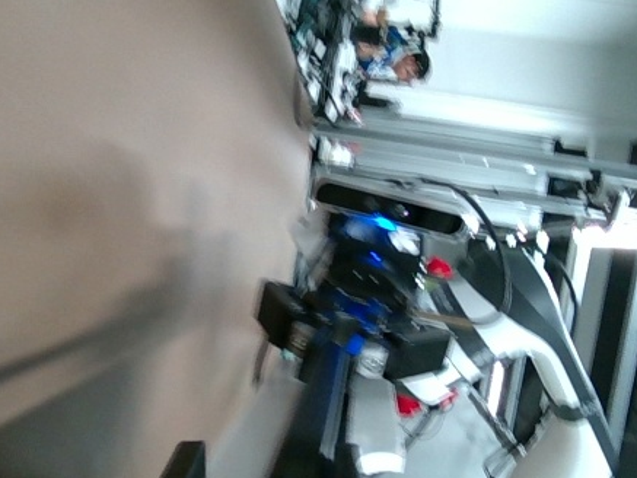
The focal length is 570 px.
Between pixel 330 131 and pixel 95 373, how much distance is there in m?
1.091

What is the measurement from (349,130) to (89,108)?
1102 millimetres

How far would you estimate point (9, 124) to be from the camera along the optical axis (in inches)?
9.39

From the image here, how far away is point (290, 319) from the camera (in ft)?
1.048

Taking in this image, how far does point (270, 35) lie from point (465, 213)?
1.469 feet

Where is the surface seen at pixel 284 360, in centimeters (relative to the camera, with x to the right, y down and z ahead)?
(-2.3, 8.3, 38.4)

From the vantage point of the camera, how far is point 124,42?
33.3 centimetres

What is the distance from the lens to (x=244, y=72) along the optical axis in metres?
0.623

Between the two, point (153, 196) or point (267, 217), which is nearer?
point (153, 196)

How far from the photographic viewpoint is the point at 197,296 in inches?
22.69

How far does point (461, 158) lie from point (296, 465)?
128.6 cm

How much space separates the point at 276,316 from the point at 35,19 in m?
0.197

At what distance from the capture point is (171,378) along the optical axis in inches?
20.66

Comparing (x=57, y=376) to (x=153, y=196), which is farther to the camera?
(x=153, y=196)

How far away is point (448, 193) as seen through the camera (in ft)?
1.341

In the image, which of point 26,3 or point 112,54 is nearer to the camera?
point 26,3

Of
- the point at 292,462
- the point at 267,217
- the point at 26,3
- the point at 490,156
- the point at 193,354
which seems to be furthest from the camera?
the point at 490,156

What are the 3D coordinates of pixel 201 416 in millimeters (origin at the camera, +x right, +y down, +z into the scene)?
(-142, 216, 675)

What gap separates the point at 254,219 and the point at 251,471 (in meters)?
0.634

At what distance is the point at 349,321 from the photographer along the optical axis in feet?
1.046

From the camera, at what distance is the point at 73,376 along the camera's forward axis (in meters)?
0.329

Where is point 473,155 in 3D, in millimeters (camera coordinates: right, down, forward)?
(366, -198, 1360)

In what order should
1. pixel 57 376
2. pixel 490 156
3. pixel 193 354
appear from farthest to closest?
pixel 490 156 → pixel 193 354 → pixel 57 376
